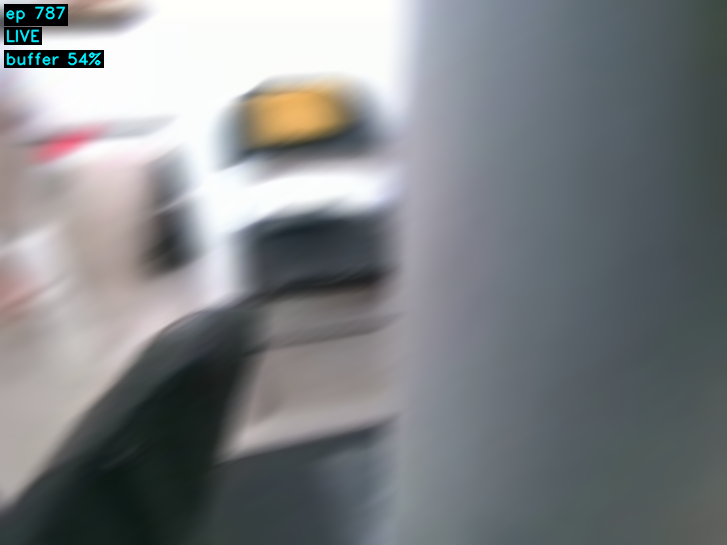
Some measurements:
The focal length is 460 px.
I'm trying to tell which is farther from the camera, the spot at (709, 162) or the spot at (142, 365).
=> the spot at (142, 365)
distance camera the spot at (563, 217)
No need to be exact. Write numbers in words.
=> six centimetres
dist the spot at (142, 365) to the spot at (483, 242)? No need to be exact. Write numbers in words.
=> six centimetres
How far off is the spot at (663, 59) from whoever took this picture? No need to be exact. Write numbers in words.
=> five centimetres
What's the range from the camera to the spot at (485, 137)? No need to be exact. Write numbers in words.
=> six centimetres
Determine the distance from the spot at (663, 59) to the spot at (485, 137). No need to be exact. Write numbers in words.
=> two centimetres
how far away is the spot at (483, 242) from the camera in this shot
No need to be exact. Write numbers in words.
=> six centimetres
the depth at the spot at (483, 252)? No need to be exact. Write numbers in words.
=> six centimetres
